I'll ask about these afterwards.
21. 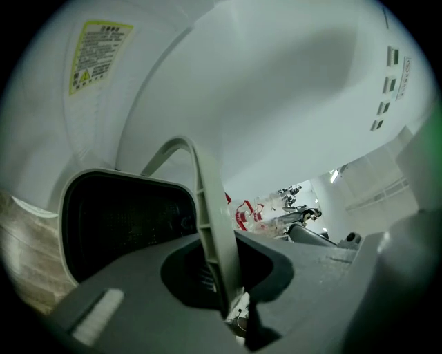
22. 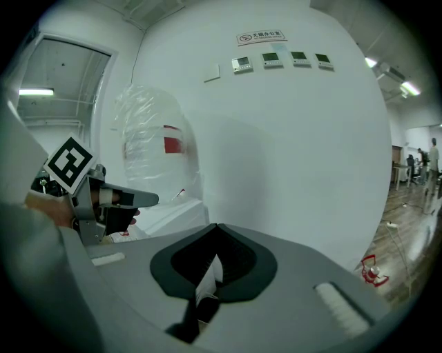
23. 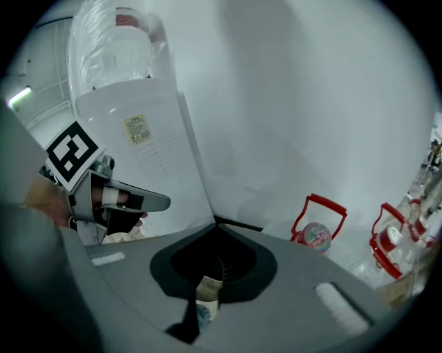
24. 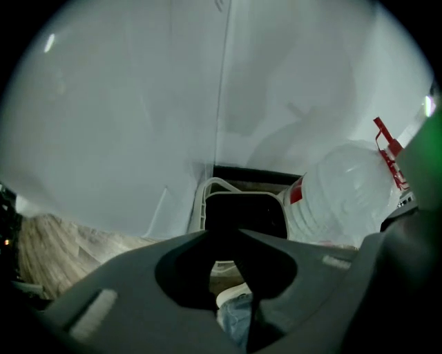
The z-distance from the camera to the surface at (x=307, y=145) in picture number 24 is 31 cm.
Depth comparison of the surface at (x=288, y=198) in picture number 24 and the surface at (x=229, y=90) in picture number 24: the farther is the surface at (x=288, y=198) in picture number 24.
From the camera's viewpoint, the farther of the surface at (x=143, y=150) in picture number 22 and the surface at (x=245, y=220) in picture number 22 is the surface at (x=245, y=220) in picture number 22.
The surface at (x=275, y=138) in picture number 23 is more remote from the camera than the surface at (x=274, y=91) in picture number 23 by 7 cm.
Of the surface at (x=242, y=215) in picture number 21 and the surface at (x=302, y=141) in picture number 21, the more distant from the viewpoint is the surface at (x=242, y=215) in picture number 21.
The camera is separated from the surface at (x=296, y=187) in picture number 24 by 31 cm.
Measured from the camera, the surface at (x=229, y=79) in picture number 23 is 22 cm away.
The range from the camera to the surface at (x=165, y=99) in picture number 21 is 22 cm.
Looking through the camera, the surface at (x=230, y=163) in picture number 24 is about 44 cm away.
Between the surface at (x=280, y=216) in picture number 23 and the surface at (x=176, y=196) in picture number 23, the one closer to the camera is the surface at (x=176, y=196) in picture number 23.
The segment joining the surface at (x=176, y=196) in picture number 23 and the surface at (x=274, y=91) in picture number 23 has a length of 43 cm.
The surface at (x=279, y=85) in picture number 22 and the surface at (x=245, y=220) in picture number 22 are 60 cm apart.
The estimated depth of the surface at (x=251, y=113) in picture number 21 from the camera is 28 cm.
